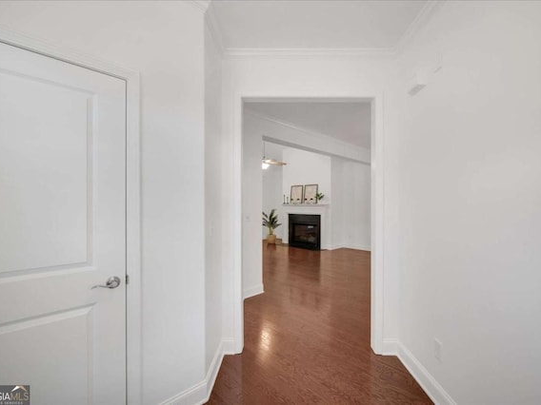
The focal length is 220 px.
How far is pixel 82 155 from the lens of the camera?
3.83 feet

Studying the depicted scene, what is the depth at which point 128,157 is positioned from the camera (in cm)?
129

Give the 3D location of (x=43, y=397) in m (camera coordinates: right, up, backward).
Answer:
(-1.08, -0.94, -1.10)

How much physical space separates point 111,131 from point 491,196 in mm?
2026

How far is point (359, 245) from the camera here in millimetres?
6734

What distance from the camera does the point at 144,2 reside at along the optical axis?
1352 millimetres

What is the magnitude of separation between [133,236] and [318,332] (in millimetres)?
1994

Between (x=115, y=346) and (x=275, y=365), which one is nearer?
(x=115, y=346)

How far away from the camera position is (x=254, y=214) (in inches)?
135

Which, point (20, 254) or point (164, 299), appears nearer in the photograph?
point (20, 254)

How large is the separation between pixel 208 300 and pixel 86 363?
2.24 ft

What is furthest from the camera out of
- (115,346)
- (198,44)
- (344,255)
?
(344,255)

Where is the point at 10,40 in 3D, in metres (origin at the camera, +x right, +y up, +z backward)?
(-1.16, 0.73, -1.03)

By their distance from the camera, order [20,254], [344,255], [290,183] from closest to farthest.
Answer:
[20,254], [344,255], [290,183]

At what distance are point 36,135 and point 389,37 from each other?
246 cm

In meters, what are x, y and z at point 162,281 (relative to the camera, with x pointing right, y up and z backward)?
(-0.66, -0.49, -1.39)

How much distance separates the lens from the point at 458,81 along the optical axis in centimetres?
132

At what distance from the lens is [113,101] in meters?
1.25

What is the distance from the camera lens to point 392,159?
1.98 meters

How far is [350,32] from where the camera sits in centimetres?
180

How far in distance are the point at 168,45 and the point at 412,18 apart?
1776 millimetres

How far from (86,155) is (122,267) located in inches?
24.7

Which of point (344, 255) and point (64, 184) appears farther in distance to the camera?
point (344, 255)
